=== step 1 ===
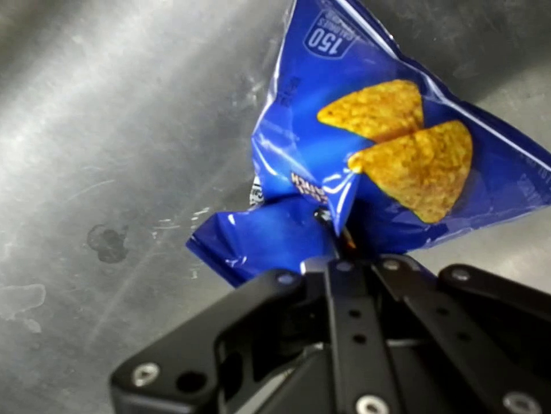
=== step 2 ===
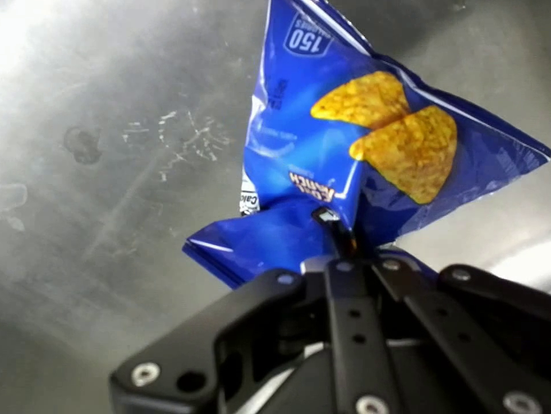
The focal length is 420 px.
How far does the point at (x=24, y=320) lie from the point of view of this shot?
approx. 11.2 inches

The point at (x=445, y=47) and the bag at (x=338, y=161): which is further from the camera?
the point at (x=445, y=47)

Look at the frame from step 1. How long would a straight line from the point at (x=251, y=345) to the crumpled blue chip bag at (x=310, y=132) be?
approx. 2.8 inches

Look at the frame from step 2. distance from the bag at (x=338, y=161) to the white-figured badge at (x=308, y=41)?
approx. 1.8 inches

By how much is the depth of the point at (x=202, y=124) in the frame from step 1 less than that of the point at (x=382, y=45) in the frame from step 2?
1.4 inches

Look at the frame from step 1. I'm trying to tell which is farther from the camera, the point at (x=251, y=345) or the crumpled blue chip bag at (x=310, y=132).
the crumpled blue chip bag at (x=310, y=132)

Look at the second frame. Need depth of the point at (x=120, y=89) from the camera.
approx. 8.9 inches

